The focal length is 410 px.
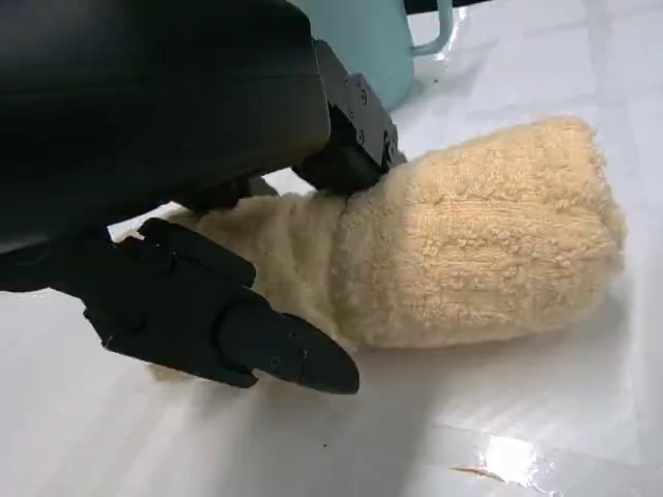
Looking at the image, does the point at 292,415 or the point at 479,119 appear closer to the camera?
the point at 292,415

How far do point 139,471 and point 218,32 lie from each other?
0.163m

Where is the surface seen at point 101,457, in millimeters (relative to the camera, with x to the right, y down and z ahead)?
(-99, 87, 169)

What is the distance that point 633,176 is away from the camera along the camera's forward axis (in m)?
0.165

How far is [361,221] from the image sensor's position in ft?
0.425

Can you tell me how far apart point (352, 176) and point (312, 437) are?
0.090 m

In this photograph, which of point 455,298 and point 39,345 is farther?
point 39,345

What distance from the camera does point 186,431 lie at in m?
0.162

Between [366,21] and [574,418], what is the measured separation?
0.714 ft

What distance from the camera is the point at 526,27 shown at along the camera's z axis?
0.951 ft

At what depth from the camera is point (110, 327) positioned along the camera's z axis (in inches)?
3.02

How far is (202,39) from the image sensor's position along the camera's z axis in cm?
6.5

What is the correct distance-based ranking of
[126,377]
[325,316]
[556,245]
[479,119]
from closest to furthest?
[556,245] → [325,316] → [126,377] → [479,119]

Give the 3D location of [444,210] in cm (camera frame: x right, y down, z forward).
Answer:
(3.1, -1.2, 11.9)

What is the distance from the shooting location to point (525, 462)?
113mm

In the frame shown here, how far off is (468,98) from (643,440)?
20.6 centimetres

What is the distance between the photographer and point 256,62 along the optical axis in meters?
0.072

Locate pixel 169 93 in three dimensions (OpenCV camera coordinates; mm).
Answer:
(-25, -23, 60)

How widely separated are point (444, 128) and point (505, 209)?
0.462ft

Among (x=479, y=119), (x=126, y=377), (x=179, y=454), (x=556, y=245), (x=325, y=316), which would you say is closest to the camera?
(x=556, y=245)

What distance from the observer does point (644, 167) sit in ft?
0.546

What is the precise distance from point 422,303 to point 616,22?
0.252m

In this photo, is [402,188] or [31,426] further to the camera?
[31,426]
